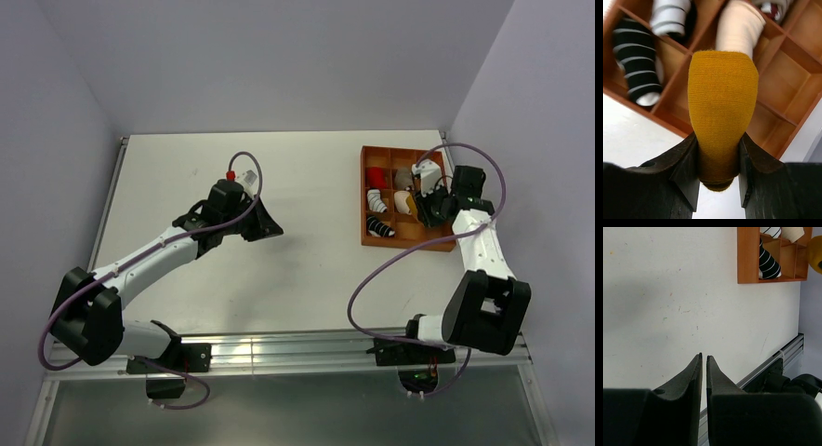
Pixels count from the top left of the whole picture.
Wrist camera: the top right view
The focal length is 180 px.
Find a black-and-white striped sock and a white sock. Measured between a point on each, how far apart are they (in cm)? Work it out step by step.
Black-and-white striped sock: at (638, 69), depth ≈ 19.8 cm
White sock: at (739, 28), depth ≈ 20.0 cm
Offset in the image plane ≈ 12.1 cm
Depth offset = 20.0 - 19.8 = 0.2 cm
Total distance = √(offset in the image plane² + depth offset²) = √(12.1² + 0.2²) = 12.1 cm
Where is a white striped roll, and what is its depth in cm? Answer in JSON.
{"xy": [670, 13], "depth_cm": 18.4}
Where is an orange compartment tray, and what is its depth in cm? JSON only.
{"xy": [622, 97], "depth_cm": 20.2}
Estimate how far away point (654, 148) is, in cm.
26.5
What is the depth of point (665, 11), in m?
0.184
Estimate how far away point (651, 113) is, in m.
0.207
